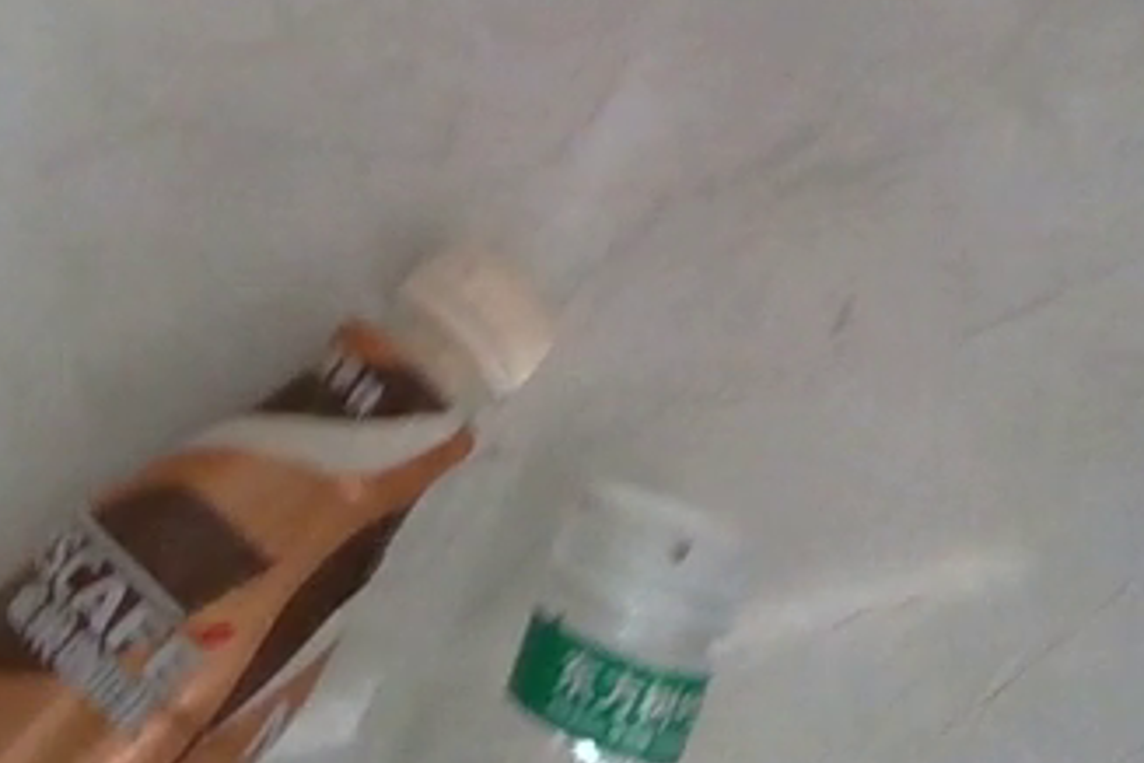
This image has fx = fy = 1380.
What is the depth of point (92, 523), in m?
0.255
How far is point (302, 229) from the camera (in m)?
0.298
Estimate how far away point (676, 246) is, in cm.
31.9
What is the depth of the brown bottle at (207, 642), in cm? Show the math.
Physical size: about 5.4 cm
Edges: (78, 518), (290, 722)
Apparent size = sqrt((290 - 78)^2 + (722 - 518)^2) = 294 px
Distance = focal length * physical size / apparent size = 1380 * 5.4 / 294 = 25.3 cm
